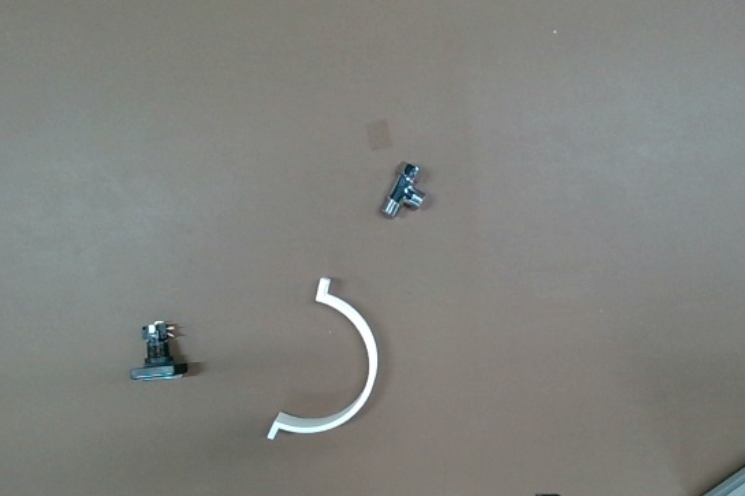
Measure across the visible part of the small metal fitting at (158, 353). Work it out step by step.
Physical size ~ 6.4 cm
Edges: (158, 321), (158, 379)
Size in the image = 379 - 321 = 58 px
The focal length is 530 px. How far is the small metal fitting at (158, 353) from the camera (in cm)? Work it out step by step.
Distance from the camera = focal length * physical size / size in the image = 530 * 6.4 / 58 = 58.5 cm
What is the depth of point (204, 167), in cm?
58.0
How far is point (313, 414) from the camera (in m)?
0.62
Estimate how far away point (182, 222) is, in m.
0.59
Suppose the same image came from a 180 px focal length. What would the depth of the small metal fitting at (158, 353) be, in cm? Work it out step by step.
Distance from the camera = focal length * physical size / size in the image = 180 * 6.4 / 58 = 19.9 cm
